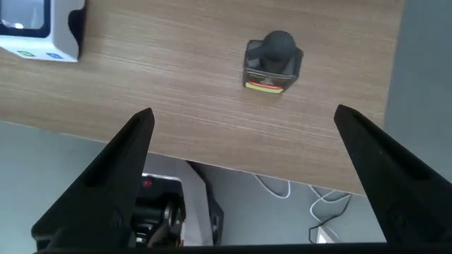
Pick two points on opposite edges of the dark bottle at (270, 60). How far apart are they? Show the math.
Physical size: about 6.1 cm
Edge pixels: (244, 55), (300, 66)
Size in pixels = sqrt((300 - 244)^2 + (66 - 55)^2) = 57 px
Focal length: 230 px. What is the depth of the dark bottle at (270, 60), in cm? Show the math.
Distance = focal length * physical size / size in pixels = 230 * 6.1 / 57 = 24.6 cm
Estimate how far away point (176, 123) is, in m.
0.361
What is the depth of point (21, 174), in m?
1.095
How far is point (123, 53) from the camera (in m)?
0.374
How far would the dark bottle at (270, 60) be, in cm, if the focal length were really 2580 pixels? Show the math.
Distance = focal length * physical size / size in pixels = 2580 * 6.1 / 57 = 276.1 cm
